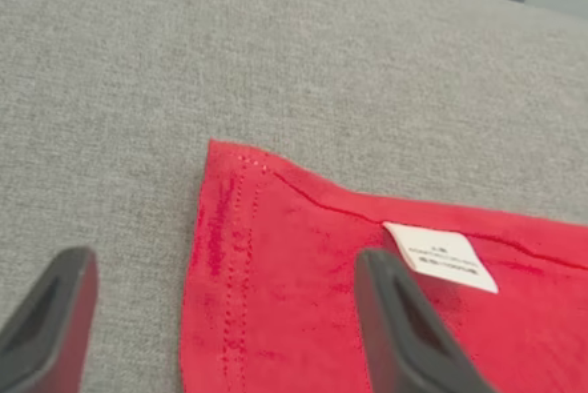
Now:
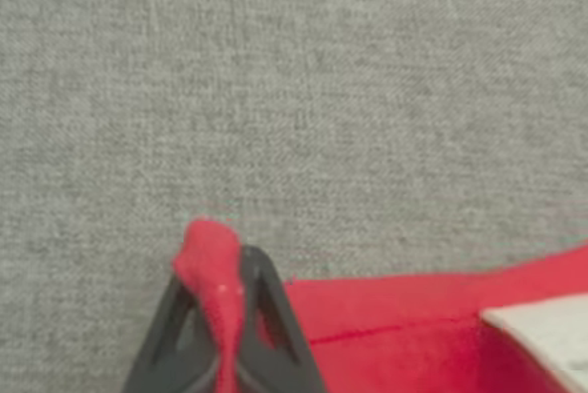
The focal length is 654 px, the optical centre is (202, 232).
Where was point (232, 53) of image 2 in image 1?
[242, 101]
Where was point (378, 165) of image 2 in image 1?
[316, 165]
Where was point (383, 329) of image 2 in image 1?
[310, 239]
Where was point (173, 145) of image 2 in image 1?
[207, 139]
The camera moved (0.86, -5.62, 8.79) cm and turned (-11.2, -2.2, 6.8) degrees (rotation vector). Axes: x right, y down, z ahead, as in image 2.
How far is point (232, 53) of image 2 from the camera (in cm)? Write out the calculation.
Same point in image 1: (242, 101)
Lens distortion: small
Without the rotation = (242, 101) rotated by (11.2, 2.2, -6.8) degrees = (246, -45)
Parallax in y = -45 - 53 = -98 px
Pixels from centre = -45 - 232 = -277 px
Depth = (focal length × move down - pixels from centre × move ahead) / parallax = (654 × (-5.62) - (-277) × 8.79) / (-98) = (-3675.48 - (-2434.83)) / (-98) = -1240.65 / (-98) = 12.7 cm
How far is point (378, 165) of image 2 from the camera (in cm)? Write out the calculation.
Same point in image 1: (316, 165)
Lens distortion: small
Without the rotation = (316, 165) rotated by (11.2, 2.2, -6.8) degrees = (330, 15)
Parallax in y = 15 - 165 = -150 px
Pixels from centre = 15 - 232 = -217 px
Depth = (focal length × move down - pixels from centre × move ahead) / parallax = (654 × (-5.62) - (-217) × 8.79) / (-150) = (-3675.48 - (-1907.43)) / (-150) = -1768.05 / (-150) = 11.8 cm
